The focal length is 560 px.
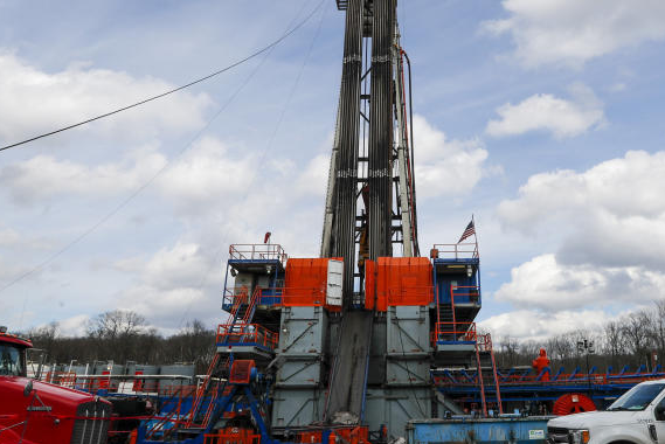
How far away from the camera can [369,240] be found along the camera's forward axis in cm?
2614

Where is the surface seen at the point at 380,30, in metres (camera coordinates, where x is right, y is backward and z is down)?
(2.57, -28.81, -10.03)

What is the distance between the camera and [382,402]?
19.7 metres

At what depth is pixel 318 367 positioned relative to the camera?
1980 cm

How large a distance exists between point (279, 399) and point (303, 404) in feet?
2.73

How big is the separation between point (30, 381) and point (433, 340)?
14.8 meters

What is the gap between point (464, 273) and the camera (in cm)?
2373

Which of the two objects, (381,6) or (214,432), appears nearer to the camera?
(214,432)

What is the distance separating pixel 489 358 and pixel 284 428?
1211 centimetres

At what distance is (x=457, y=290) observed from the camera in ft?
77.1

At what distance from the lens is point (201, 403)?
1460 centimetres

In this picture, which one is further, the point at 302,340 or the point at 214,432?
the point at 302,340

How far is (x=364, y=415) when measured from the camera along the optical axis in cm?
1911

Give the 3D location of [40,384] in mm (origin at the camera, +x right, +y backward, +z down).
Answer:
(-4572, -9509, 2549)

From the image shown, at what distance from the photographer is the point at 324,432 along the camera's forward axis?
10.8 meters

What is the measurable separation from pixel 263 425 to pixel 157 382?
1196 inches

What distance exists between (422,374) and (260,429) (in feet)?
32.1

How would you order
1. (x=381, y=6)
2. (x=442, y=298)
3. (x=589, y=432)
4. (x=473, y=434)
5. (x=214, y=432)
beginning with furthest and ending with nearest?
1. (x=381, y=6)
2. (x=442, y=298)
3. (x=473, y=434)
4. (x=214, y=432)
5. (x=589, y=432)

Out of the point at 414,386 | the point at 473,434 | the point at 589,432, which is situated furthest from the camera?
the point at 414,386

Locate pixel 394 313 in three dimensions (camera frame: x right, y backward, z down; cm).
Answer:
(228, -2022, 324)

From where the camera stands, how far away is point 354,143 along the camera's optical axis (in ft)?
90.1

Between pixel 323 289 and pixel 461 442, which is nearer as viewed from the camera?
pixel 461 442

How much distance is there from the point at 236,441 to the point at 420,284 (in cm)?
1135
